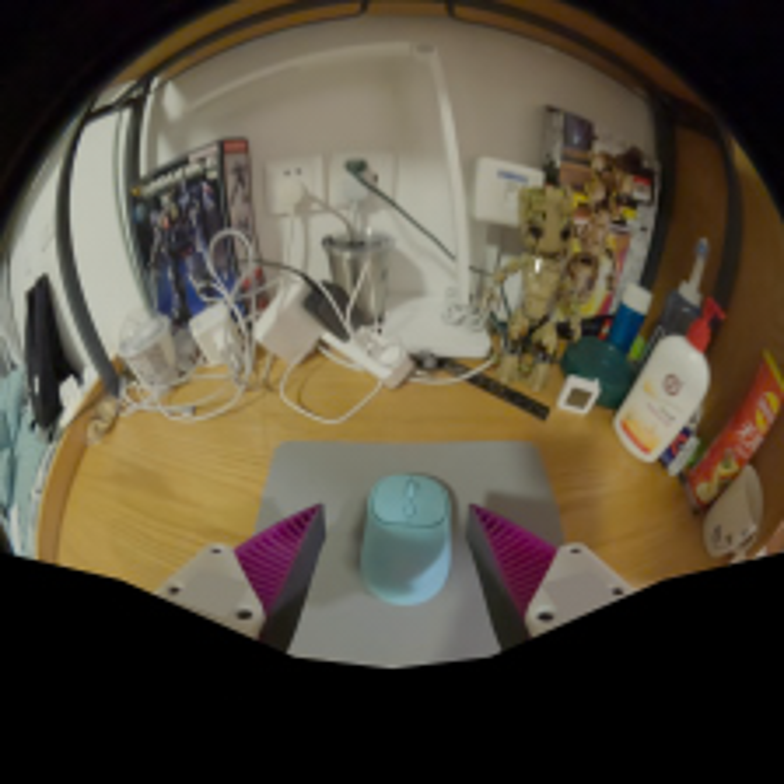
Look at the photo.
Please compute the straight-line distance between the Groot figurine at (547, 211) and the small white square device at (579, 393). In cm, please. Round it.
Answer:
around 21 cm
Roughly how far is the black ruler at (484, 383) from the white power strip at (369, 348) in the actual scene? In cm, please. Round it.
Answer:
around 14 cm
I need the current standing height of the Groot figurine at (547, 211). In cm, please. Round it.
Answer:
around 22 cm
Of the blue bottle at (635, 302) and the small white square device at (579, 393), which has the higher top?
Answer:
the blue bottle
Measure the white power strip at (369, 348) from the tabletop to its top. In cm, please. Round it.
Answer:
around 4 cm
